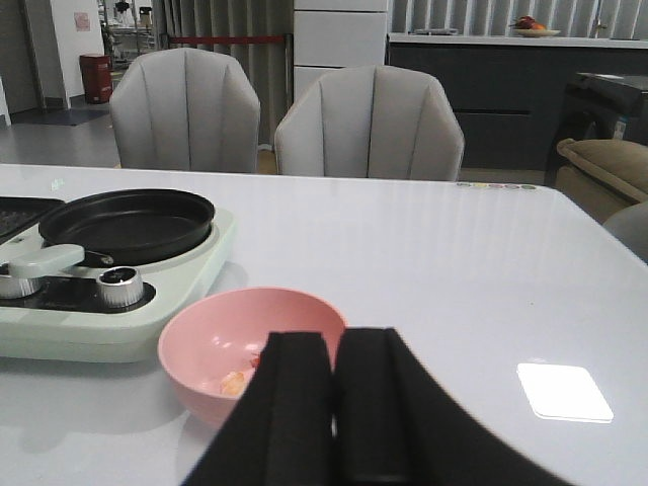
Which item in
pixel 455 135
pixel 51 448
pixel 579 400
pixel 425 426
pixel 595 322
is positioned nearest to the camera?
pixel 425 426

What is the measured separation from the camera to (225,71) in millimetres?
1743

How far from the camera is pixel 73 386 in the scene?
38.7cm

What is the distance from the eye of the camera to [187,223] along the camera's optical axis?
54.6cm

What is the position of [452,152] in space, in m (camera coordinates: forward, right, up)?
(1.211, 0.317, 0.191)

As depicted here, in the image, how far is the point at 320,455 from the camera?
0.245 ft

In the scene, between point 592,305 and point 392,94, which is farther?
point 392,94

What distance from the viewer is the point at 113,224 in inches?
21.22

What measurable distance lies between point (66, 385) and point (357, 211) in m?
0.471

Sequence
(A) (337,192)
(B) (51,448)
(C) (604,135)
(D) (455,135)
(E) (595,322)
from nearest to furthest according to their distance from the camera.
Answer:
1. (B) (51,448)
2. (E) (595,322)
3. (A) (337,192)
4. (D) (455,135)
5. (C) (604,135)

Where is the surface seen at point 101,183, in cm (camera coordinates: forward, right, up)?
(84.9, -37.1, 8.0)

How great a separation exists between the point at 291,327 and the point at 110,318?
0.135m

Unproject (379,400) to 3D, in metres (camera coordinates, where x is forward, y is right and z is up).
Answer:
(0.089, 0.010, -0.030)

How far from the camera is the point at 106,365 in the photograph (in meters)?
0.410

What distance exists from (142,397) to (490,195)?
2.118ft

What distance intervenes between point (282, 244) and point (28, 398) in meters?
0.331

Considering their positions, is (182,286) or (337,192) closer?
(182,286)

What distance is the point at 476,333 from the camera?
18.26 inches

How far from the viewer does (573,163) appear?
1.574 m

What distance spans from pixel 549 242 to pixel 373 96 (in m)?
0.801

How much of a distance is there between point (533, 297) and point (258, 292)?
30.1cm

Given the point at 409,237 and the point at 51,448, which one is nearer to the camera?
the point at 51,448

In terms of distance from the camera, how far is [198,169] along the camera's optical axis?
72.17 inches
